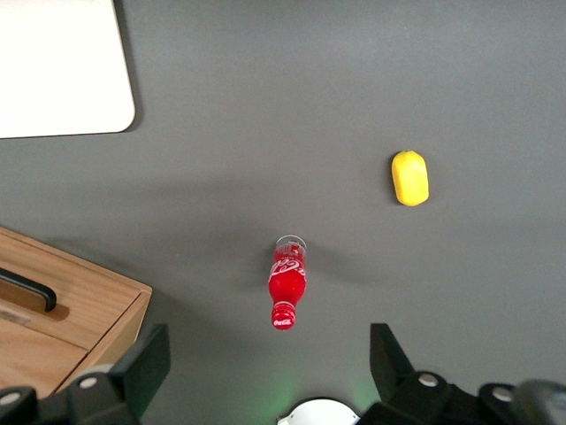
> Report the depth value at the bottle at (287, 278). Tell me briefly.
That's 44.7 cm.
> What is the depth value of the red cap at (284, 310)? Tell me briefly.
39.9 cm.
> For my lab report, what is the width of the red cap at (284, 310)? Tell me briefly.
Probably around 2.7 cm.
